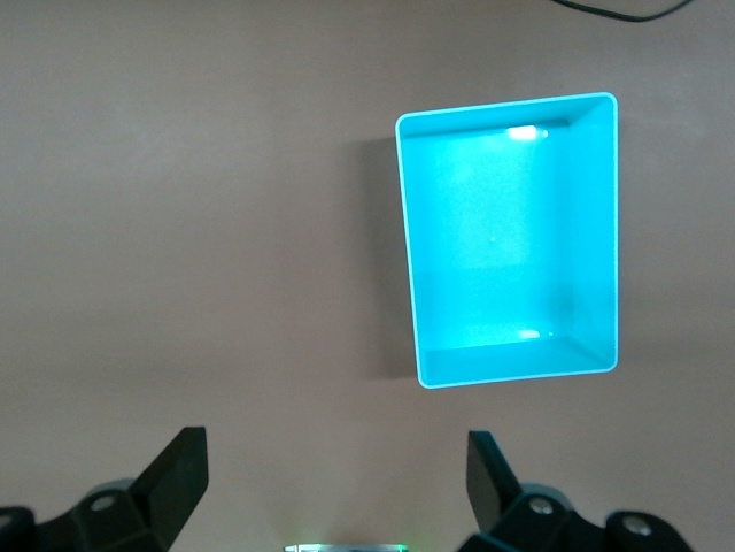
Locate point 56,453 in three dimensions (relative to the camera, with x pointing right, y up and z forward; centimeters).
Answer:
(-47.9, -26.9, 67.3)

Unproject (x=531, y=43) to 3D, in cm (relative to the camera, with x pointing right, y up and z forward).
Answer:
(20.2, 29.5, 55.5)

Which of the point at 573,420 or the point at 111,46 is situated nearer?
the point at 111,46

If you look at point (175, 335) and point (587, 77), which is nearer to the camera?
point (587, 77)

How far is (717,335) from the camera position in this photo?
2.019ft

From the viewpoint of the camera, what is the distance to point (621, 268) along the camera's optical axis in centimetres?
60.3

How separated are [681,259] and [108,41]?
2.656 ft

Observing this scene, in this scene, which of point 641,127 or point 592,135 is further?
point 641,127

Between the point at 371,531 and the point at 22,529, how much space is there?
0.681 m

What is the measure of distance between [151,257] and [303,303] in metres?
0.222

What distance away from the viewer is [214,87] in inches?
22.56

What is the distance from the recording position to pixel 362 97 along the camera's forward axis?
0.571m

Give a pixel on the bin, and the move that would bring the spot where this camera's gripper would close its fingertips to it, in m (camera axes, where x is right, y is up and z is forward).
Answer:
(511, 247), offset (0.200, 0.100, 0.431)

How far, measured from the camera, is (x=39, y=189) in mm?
602

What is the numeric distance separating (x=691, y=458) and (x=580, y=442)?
16.7 centimetres

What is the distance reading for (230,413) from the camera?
2.146 ft

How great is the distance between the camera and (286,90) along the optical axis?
0.572 metres

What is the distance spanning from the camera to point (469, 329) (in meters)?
0.617
